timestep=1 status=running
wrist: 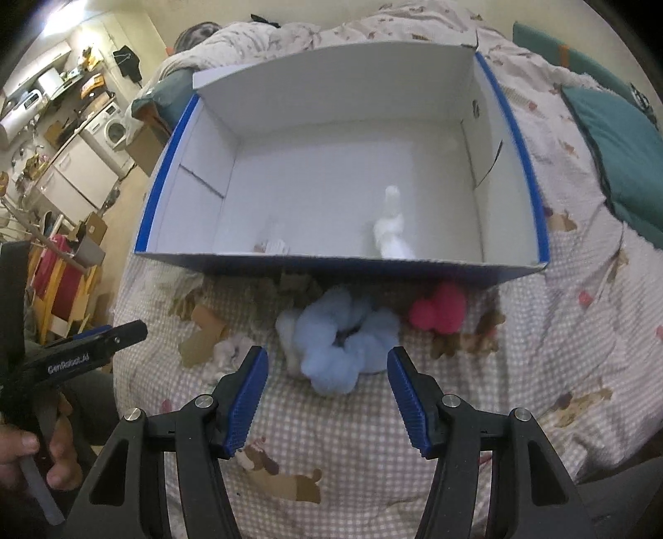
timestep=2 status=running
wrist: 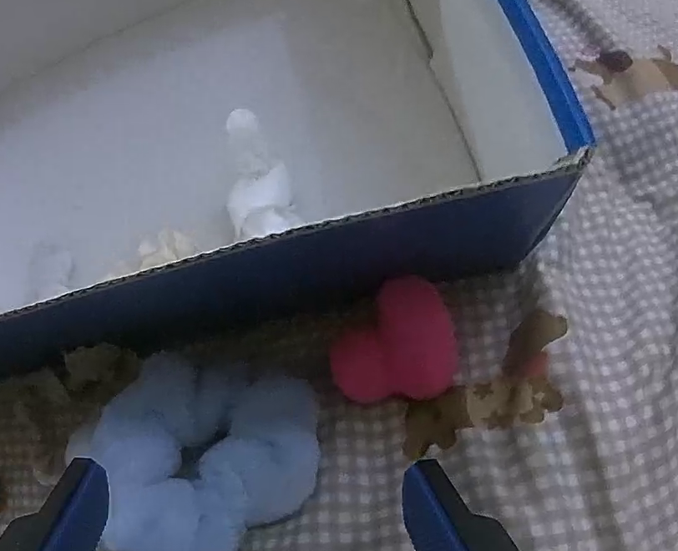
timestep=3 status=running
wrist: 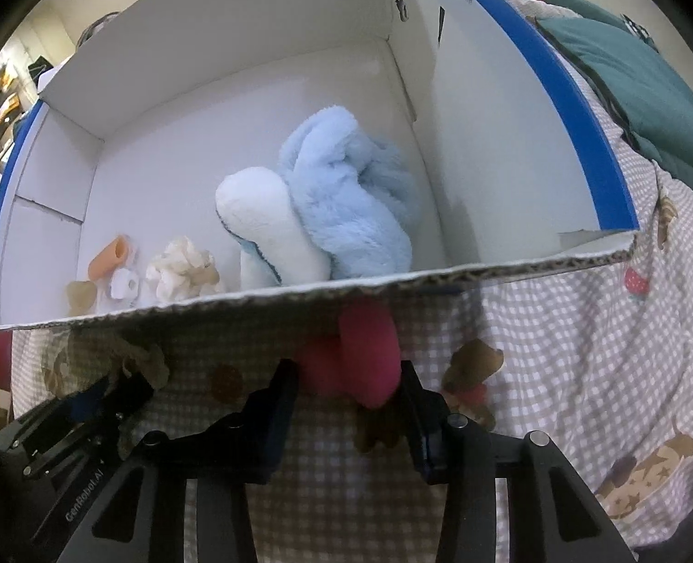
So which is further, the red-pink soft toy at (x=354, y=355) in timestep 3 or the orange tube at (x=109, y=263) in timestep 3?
Of the red-pink soft toy at (x=354, y=355) in timestep 3 and the orange tube at (x=109, y=263) in timestep 3, the more remote from the camera is the orange tube.
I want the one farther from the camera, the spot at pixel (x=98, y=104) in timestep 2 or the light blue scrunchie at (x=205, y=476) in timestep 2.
Depth comparison of the spot at pixel (x=98, y=104) in timestep 2 and the light blue scrunchie at (x=205, y=476) in timestep 2: the farther is the spot at pixel (x=98, y=104) in timestep 2.
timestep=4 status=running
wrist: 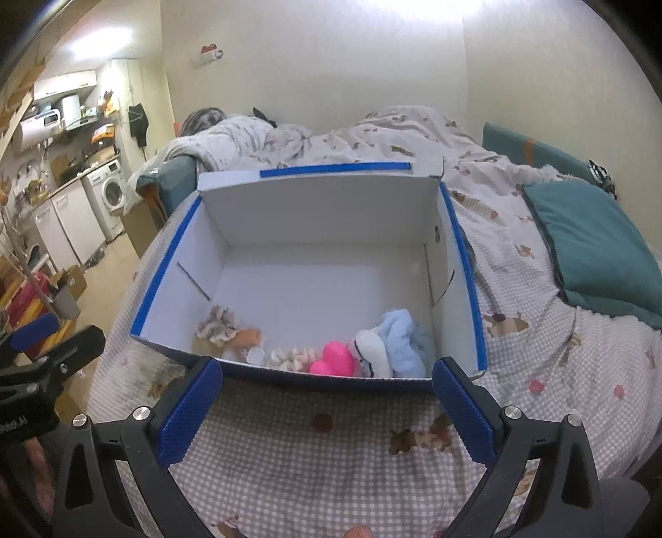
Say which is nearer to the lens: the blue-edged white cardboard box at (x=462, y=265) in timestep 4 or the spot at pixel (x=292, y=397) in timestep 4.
Of the two, the blue-edged white cardboard box at (x=462, y=265) in timestep 4 and the spot at pixel (x=292, y=397) in timestep 4, the one nearest the camera is the blue-edged white cardboard box at (x=462, y=265) in timestep 4.
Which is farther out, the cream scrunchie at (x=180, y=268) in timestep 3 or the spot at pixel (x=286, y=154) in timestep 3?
When the cream scrunchie at (x=180, y=268) in timestep 3 and the spot at pixel (x=286, y=154) in timestep 3 are compared by camera distance, the farther is the cream scrunchie at (x=180, y=268) in timestep 3.
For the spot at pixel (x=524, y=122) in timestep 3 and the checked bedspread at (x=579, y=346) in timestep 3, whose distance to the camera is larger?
Comparing how far the spot at pixel (x=524, y=122) in timestep 3 and the checked bedspread at (x=579, y=346) in timestep 3 are from the camera, the farther is the checked bedspread at (x=579, y=346) in timestep 3.
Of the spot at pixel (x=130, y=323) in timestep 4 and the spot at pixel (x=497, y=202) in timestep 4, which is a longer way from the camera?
When the spot at pixel (x=130, y=323) in timestep 4 and the spot at pixel (x=497, y=202) in timestep 4 are compared by camera distance, the farther is the spot at pixel (x=497, y=202) in timestep 4.
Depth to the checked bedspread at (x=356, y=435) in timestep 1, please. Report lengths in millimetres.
Relative to the camera, the checked bedspread at (x=356, y=435) in timestep 1 sits at a depth of 170mm.
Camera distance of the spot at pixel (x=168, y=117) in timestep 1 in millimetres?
The scene depth at the spot at pixel (x=168, y=117) in timestep 1 is 408mm.
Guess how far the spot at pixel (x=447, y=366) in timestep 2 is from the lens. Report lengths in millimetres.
From where the picture was taken, the spot at pixel (x=447, y=366) in timestep 2 is about 173mm away.
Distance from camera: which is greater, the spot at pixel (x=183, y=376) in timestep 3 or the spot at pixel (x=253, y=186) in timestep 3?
In terms of distance to the camera, between the spot at pixel (x=183, y=376) in timestep 3 and the spot at pixel (x=253, y=186) in timestep 3 the larger belongs to the spot at pixel (x=183, y=376) in timestep 3.
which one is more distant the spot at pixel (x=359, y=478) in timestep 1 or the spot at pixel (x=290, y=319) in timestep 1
Of the two, the spot at pixel (x=359, y=478) in timestep 1 and the spot at pixel (x=290, y=319) in timestep 1, the farther is the spot at pixel (x=290, y=319) in timestep 1.
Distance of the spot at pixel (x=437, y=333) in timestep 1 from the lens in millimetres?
The spot at pixel (x=437, y=333) in timestep 1 is at a depth of 210mm.
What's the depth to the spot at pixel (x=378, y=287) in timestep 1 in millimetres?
From where the picture was taken, the spot at pixel (x=378, y=287) in timestep 1 is about 240mm away.
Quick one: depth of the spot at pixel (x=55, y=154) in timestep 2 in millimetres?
The range from the camera to the spot at pixel (x=55, y=154) in timestep 2 is 283mm.
